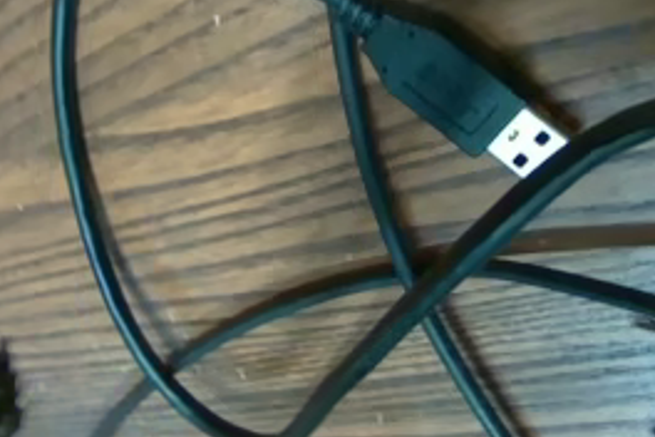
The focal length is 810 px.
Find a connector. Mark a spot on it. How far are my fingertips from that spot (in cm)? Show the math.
Where the fingertips would meet: pixel (343, 396), depth ≈ 9.5 cm
Connector: pixel (447, 83), depth ≈ 14.0 cm
Forward = object depth - fingertip depth = 14.0 - 9.5 = 4.5 cm
Right of the fingertips ≈ 1.8 cm
Down from the fingertips ≈ -3.8 cm
Straight-line distance = √(forward² + right² + down²) = √(4.5² + 1.8² + (-3.8)²) = 6.2 cm
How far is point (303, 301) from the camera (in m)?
0.173
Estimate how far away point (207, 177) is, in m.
0.178
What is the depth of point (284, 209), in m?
0.172
